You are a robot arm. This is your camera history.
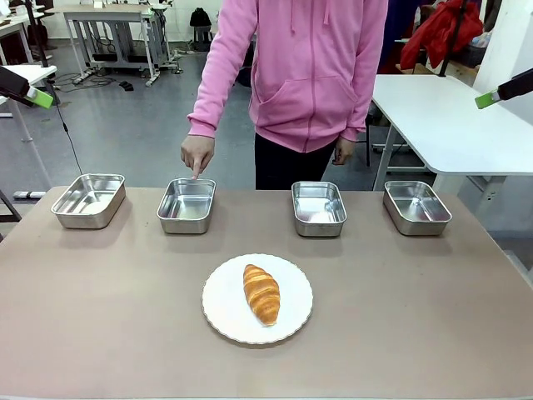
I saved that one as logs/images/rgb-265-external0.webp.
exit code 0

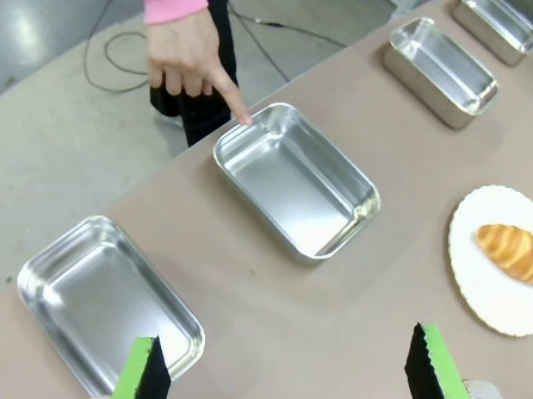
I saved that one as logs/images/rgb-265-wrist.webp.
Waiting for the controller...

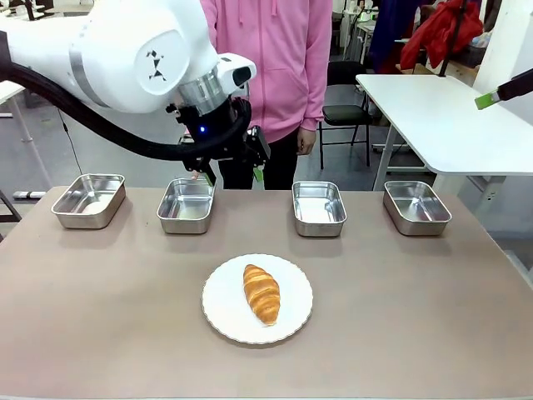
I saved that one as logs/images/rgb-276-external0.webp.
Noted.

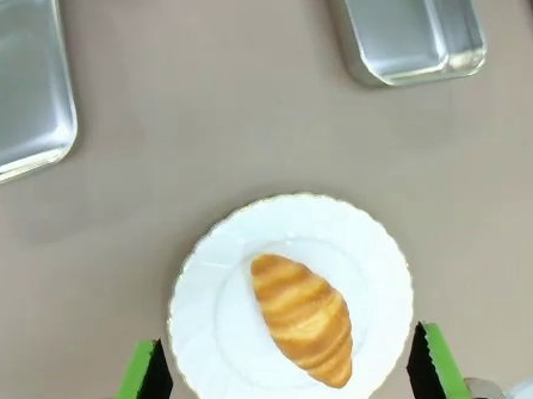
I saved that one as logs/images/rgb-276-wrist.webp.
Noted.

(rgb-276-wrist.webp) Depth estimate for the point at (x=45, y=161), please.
That's 289 millimeters.
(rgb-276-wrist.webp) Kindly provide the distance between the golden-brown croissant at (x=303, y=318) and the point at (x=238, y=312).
I get 60 millimeters.
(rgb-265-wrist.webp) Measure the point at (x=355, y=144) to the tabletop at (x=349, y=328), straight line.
Straight line: 251 millimeters.
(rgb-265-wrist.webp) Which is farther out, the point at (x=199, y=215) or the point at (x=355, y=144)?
The farther one is the point at (x=355, y=144).
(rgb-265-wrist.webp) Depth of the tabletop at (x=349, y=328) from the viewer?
Maybe 483 millimeters.
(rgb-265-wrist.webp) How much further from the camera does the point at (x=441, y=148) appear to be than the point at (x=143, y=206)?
Close to 118 millimeters.
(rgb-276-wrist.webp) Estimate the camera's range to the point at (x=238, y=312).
Looks like 361 millimeters.
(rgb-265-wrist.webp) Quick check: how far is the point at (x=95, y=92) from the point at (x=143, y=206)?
My estimate is 1329 millimeters.
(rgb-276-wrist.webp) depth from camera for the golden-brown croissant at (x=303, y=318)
Estimated at 333 millimeters.
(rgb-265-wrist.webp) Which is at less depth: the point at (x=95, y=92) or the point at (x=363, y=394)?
The point at (x=363, y=394) is closer.
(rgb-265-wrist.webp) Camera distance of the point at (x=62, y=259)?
Estimated at 434 millimeters.
